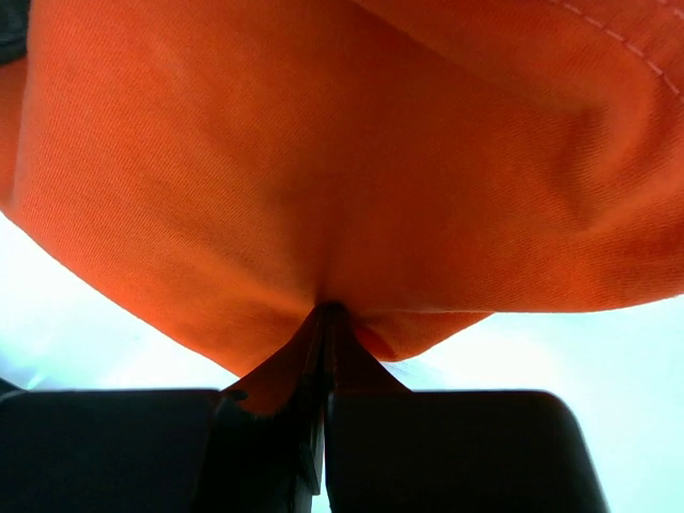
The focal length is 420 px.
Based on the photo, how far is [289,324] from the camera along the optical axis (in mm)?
144

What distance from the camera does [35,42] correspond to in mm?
93

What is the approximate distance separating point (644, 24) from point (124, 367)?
0.287m

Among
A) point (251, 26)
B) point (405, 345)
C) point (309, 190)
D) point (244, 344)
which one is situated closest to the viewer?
point (251, 26)

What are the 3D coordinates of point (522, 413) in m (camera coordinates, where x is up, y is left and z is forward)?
(-0.012, -0.014, 0.032)

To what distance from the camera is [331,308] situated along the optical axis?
138 millimetres

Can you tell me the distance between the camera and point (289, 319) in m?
0.142

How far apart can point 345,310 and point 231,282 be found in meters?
0.037

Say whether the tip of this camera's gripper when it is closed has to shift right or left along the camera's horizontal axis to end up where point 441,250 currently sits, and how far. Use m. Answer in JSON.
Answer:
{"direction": "right", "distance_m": 0.029}

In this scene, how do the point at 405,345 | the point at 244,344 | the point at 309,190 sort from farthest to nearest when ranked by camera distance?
the point at 244,344, the point at 405,345, the point at 309,190

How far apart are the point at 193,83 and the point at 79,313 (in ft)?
0.647

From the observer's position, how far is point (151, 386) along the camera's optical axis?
0.861 ft

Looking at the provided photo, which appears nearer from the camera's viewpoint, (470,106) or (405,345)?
(470,106)

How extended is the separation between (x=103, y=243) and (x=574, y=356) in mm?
143

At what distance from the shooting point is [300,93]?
3.61 inches

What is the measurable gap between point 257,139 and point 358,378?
0.196 feet

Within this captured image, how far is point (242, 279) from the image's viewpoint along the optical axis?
13.1cm

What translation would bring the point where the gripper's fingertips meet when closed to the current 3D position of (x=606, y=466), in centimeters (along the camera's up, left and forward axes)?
(-5.5, -9.9, 0.1)

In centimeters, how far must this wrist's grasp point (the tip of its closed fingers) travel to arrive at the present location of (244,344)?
3.3

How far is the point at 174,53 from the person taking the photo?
0.091 metres

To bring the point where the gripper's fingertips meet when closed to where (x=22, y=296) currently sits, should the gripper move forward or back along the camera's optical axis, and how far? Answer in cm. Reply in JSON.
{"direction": "forward", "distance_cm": 10.4}

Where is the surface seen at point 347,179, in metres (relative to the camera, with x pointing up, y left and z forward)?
(0.020, -0.001, 0.105)

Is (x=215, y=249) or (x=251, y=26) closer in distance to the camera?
(x=251, y=26)

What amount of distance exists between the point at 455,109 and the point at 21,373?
41.5 cm

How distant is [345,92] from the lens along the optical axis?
0.297 feet

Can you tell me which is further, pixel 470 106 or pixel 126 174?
pixel 126 174

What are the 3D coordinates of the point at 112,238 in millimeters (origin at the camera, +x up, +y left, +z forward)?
(6, 67, 121)
